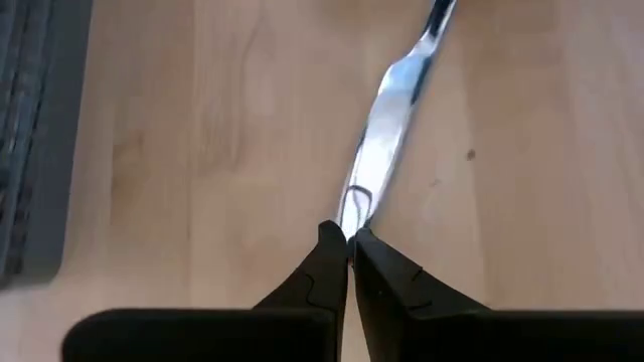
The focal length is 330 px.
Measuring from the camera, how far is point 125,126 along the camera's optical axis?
0.598 feet

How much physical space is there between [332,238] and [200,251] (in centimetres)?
10.1

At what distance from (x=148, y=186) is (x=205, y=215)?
37mm

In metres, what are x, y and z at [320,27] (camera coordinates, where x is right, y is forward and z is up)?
(-0.002, 0.175, 0.085)

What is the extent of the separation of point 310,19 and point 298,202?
0.100 metres

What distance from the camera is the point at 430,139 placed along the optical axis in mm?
158

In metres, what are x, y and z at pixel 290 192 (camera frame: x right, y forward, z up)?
(-0.017, 0.165, -0.004)

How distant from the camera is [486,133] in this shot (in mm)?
157

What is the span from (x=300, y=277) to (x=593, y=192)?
15.2cm

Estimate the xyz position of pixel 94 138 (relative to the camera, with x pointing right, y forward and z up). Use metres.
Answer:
(-0.131, 0.184, 0.026)

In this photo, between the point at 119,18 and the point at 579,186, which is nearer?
the point at 579,186

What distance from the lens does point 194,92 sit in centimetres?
18.0

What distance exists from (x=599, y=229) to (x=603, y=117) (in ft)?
0.174

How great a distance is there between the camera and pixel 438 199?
15.4 cm

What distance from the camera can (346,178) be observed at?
6.37 inches

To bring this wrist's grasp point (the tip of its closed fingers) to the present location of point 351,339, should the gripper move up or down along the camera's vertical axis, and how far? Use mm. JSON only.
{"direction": "down", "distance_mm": 54}

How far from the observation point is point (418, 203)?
15.5 cm

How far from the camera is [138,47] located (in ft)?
0.617

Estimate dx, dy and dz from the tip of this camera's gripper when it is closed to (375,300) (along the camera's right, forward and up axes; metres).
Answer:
(0.002, -0.030, -0.009)

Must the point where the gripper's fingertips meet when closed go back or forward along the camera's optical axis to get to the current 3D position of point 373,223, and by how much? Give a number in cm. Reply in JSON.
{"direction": "forward", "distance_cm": 4.6}

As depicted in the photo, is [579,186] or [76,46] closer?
[579,186]

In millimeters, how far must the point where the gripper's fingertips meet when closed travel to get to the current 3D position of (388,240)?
49

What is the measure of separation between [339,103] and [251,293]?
0.106m

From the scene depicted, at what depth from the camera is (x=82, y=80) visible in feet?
0.621
